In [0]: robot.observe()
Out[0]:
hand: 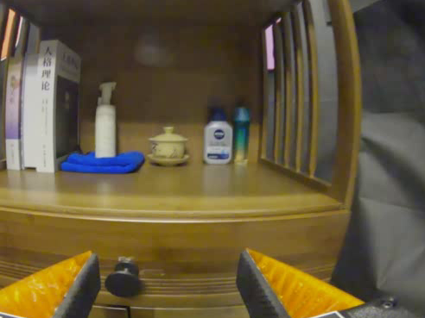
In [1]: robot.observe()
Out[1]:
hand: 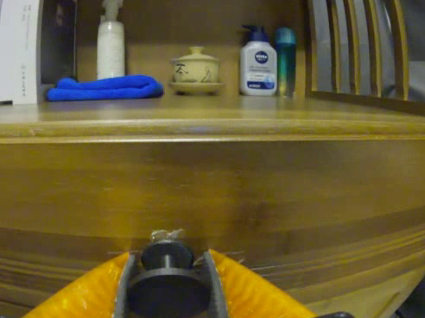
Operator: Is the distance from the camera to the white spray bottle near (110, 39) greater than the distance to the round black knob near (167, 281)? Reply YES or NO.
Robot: YES
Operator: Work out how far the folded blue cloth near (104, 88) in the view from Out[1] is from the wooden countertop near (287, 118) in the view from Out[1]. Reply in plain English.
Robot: Approximately 0.242 metres.
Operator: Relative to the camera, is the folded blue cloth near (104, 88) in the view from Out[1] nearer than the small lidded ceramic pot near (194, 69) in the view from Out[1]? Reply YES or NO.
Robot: YES
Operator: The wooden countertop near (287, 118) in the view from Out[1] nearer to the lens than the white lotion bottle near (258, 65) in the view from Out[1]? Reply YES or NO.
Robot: YES
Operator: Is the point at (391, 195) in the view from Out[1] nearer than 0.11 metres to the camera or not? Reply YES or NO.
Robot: NO
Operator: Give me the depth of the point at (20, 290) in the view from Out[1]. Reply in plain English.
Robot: 0.131 metres or so.
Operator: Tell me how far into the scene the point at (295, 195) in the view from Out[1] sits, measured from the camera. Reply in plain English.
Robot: About 0.138 metres from the camera.
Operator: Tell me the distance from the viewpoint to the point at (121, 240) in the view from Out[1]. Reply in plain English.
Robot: It's 0.131 metres away.
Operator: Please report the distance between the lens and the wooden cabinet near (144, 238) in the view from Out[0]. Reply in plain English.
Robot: It's 0.273 metres away.
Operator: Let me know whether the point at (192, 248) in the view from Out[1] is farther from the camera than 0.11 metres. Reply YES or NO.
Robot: YES
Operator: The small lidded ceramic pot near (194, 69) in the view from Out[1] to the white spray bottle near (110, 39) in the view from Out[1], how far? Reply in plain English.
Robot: Around 0.145 metres, point to point.
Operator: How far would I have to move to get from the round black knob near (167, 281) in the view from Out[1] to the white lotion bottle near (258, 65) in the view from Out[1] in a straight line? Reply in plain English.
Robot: About 0.412 metres, straight-line.
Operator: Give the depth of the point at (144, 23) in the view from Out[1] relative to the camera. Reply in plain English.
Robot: It's roughly 0.407 metres from the lens.
